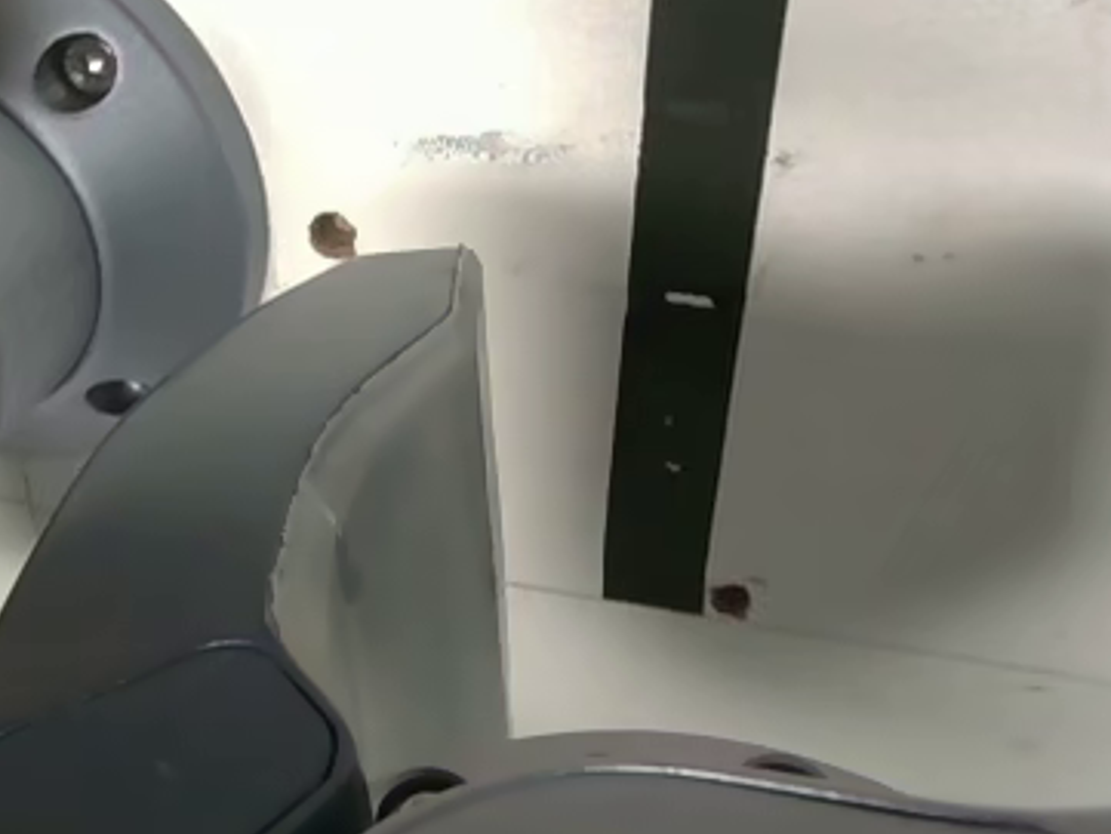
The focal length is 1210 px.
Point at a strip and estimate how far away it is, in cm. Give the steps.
Location: (706, 158)
Edges: (637, 177), (762, 194)
Size in the image = √((762 - 637)² + (194 - 177)²) = 126 px
True size ≈ 2.0 cm
Distance from the camera = focal length × true size / size in the image = 1210 × 2.0 / 126 = 19.2 cm
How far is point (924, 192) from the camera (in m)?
0.187
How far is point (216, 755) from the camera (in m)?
0.068
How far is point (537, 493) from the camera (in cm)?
23.1
